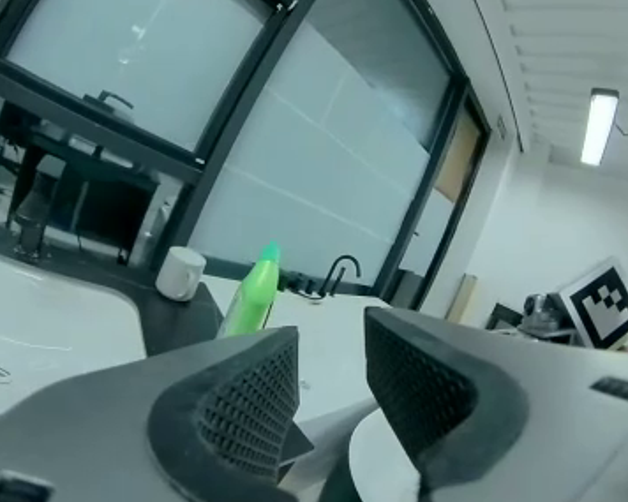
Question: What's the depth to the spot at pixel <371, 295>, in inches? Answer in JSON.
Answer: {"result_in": 86.5}

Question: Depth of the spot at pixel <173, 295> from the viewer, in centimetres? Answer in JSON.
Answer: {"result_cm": 52.8}

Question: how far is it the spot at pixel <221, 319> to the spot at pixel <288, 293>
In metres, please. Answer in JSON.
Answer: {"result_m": 0.892}

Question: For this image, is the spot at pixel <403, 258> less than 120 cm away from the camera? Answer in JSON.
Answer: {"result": false}

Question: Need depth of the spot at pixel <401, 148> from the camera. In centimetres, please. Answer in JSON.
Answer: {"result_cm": 172.2}

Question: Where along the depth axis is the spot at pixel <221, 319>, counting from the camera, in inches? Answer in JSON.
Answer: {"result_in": 22.5}

